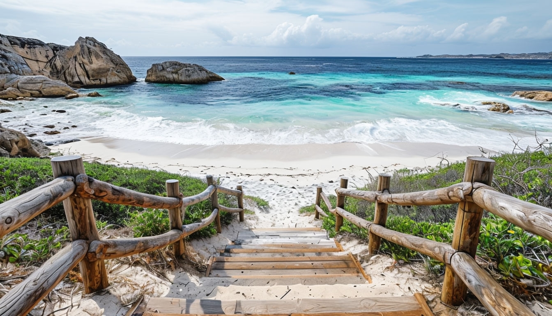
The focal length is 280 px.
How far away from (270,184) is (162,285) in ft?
22.1

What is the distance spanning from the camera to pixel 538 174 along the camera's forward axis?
538 centimetres

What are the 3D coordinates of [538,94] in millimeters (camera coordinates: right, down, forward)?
(25090, -6022, 27062)

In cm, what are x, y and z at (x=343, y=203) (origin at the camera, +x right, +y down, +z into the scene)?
(134, 89, 558)

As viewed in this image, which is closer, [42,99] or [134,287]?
[134,287]

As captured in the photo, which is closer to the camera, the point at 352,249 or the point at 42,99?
the point at 352,249

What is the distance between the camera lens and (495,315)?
191cm

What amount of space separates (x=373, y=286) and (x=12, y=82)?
123ft

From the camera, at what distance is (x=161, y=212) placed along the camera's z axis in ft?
13.5

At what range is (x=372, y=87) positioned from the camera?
3572 cm

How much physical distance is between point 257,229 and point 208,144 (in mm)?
8052

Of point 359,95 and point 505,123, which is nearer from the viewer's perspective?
point 505,123

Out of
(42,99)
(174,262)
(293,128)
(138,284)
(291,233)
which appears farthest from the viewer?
(42,99)

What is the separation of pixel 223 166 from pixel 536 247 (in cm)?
964

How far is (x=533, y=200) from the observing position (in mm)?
4074

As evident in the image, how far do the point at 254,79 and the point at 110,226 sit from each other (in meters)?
44.1

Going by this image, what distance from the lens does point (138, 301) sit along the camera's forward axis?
2586mm

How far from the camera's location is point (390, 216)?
193 inches

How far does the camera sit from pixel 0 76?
2777cm

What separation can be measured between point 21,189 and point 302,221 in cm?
599

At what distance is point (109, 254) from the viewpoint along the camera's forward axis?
8.48 ft

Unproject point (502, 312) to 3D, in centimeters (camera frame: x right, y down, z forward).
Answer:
(148, 101, 185)

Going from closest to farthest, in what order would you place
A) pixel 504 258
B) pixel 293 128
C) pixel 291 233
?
1. pixel 504 258
2. pixel 291 233
3. pixel 293 128
